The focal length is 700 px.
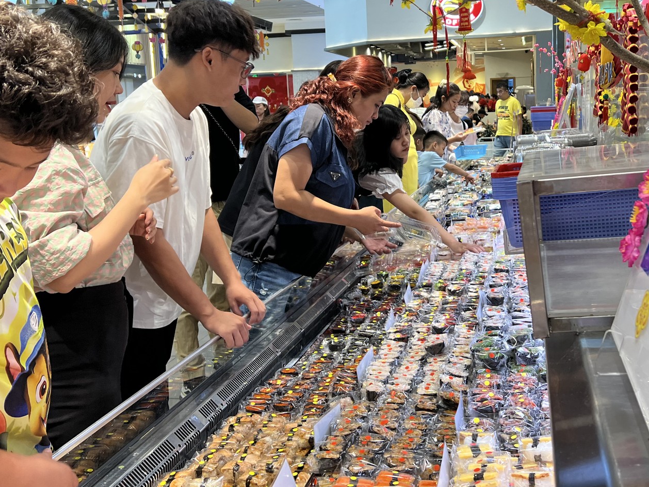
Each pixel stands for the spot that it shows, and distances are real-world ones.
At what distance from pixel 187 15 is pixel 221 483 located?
4.29 feet

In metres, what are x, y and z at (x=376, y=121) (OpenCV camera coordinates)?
(0.29, -0.66, 3.77)

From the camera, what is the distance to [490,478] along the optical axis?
4.78ft

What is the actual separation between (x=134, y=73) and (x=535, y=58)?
6874mm

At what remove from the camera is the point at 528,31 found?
45.0 feet

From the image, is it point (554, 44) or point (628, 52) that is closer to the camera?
point (628, 52)

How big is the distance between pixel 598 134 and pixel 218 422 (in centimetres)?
295

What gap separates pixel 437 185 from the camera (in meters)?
6.56

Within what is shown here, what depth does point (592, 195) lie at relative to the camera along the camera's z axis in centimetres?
155

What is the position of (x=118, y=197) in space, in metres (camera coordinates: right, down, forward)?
(-0.59, -0.14, 2.09)

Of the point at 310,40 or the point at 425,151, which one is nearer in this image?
the point at 425,151

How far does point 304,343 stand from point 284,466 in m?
0.82

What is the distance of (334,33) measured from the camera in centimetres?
1585

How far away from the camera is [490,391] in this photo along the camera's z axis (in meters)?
1.89

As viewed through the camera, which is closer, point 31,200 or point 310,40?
point 31,200

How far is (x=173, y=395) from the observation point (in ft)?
5.63

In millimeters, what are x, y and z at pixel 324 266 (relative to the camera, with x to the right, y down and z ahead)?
(3, 95, 2958)

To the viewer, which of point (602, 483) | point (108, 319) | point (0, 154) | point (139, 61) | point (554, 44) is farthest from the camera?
point (139, 61)

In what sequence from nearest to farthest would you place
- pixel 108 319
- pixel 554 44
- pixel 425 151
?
1. pixel 108 319
2. pixel 425 151
3. pixel 554 44

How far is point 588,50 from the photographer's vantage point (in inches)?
156

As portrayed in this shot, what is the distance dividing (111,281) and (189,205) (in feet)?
1.60

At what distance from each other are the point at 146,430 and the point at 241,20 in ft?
3.88

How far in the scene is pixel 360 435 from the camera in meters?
1.75
